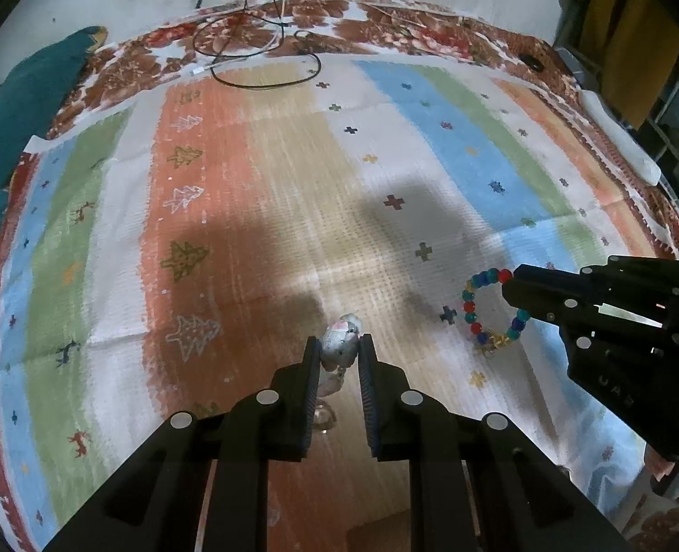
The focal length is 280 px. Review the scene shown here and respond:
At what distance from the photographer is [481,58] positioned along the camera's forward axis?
513 millimetres

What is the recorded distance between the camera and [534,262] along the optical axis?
0.237 m

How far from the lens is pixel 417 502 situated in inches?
1.61

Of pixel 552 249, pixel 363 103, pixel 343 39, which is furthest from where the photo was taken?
pixel 343 39

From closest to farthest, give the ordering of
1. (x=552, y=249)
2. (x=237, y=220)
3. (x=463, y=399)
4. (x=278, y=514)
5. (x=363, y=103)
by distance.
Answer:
1. (x=278, y=514)
2. (x=463, y=399)
3. (x=237, y=220)
4. (x=552, y=249)
5. (x=363, y=103)

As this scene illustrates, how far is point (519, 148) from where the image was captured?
0.336m

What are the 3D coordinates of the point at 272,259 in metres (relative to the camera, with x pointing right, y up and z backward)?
(-0.051, 0.012, -0.212)

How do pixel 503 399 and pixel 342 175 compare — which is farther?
pixel 342 175

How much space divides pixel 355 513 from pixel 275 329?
0.467 feet

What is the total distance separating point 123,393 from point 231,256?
14.0cm

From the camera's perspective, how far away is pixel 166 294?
0.188 m

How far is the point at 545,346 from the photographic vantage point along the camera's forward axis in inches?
7.87

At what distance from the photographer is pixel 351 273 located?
21.4 cm

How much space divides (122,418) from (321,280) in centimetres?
19.0

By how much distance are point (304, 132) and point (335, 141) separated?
0.038 metres

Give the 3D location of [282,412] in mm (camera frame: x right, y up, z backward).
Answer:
(-16, -37, -70)

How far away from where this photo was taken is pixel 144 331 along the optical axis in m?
0.173

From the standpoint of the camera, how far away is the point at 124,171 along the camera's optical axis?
9.40 inches

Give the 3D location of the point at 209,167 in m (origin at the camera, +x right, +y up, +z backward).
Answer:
(-0.131, 0.109, -0.248)

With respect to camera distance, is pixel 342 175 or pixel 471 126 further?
pixel 471 126

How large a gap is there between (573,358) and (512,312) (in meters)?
0.147

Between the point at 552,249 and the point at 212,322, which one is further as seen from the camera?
the point at 552,249

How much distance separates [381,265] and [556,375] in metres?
0.194
